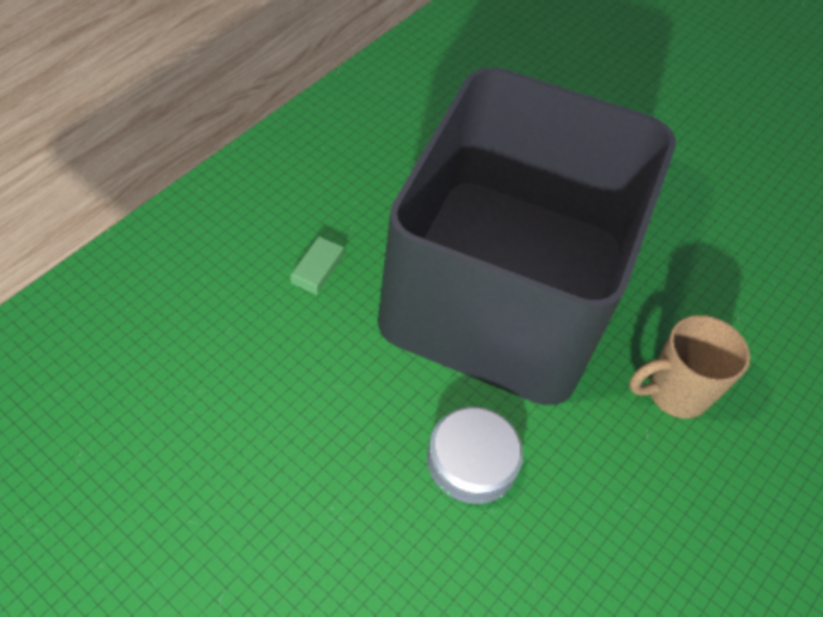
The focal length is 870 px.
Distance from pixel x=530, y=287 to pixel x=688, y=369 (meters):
0.184
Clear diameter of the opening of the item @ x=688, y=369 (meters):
0.067
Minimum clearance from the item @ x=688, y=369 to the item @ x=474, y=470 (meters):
0.122
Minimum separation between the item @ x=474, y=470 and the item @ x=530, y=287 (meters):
0.045
